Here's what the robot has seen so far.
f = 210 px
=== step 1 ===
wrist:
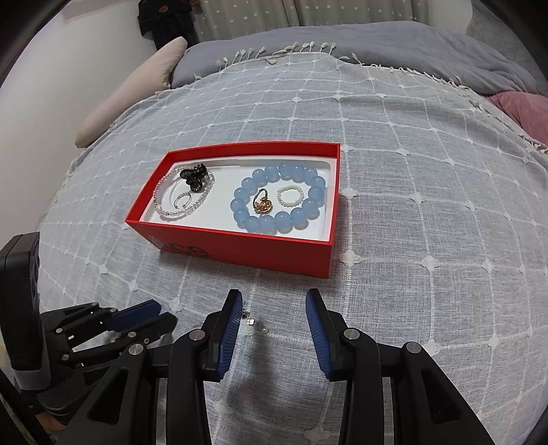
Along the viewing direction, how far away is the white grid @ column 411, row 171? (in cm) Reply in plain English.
18.6 centimetres, roughly.
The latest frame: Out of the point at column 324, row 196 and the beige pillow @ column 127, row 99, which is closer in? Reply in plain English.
The point at column 324, row 196 is nearer the lens.
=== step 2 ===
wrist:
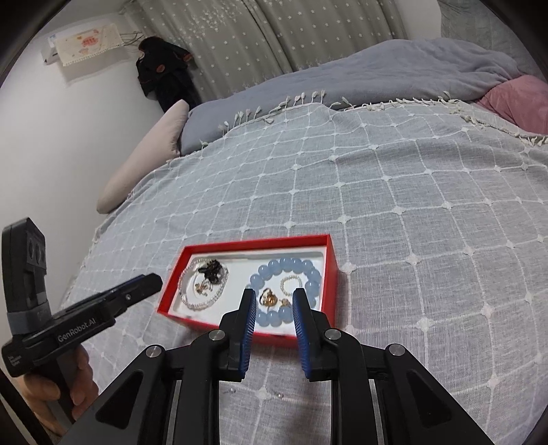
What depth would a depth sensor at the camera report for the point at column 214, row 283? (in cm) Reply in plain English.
22.3 centimetres from the camera.
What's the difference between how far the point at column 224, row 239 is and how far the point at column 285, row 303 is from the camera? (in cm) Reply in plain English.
About 14.2 centimetres.
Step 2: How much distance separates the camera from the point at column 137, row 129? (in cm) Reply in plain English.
The depth is 147.6 centimetres.
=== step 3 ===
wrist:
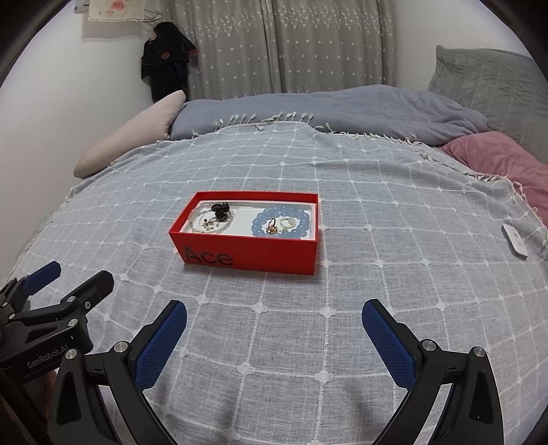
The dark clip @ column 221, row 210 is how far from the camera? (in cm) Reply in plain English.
It's roughly 27.5 centimetres from the lens.
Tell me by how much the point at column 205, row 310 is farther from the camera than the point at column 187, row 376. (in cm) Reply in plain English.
Depth difference is 5.7 centimetres.
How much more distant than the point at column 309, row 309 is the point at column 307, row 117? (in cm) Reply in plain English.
42.4 centimetres.
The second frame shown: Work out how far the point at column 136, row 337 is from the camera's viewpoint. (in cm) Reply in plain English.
It's roughly 26.0 centimetres from the lens.
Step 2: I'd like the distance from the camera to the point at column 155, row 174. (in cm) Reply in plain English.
The point at column 155, row 174 sits about 70.1 centimetres away.
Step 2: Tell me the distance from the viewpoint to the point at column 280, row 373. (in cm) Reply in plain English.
Close to 16.9 centimetres.
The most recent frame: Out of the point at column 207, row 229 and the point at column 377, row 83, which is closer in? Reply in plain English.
The point at column 207, row 229.
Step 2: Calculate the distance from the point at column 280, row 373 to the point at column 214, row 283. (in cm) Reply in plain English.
Around 11.8 centimetres, point to point.
